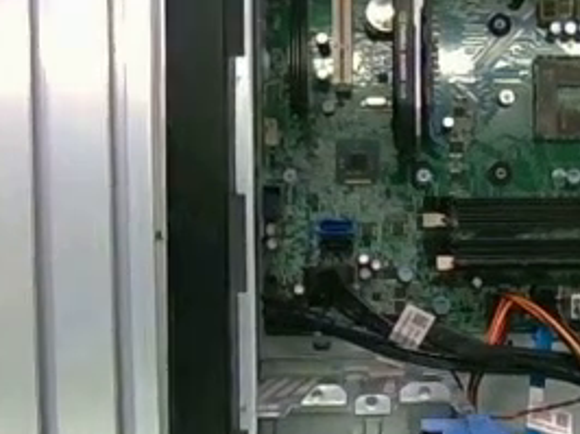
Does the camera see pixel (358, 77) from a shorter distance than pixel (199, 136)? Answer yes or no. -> no
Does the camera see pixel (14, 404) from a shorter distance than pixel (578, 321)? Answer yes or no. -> no
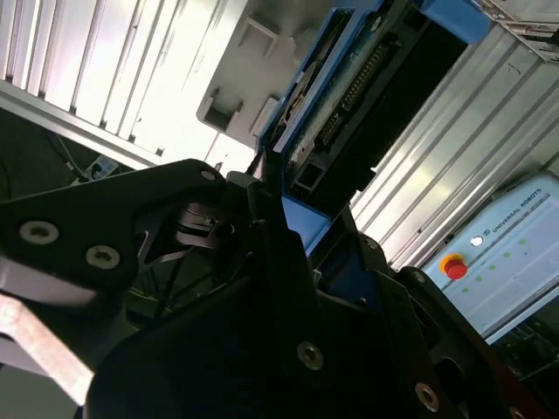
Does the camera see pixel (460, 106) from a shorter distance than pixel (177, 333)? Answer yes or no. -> no
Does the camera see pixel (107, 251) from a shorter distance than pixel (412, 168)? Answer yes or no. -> yes
